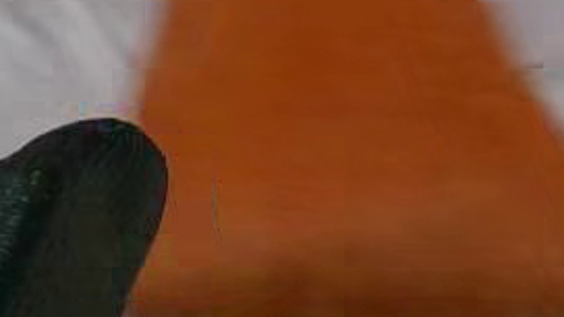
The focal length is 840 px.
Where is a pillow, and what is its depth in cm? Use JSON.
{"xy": [374, 183], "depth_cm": 34.0}
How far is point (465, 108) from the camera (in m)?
0.378
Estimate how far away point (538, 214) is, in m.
0.341
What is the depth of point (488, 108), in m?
0.382
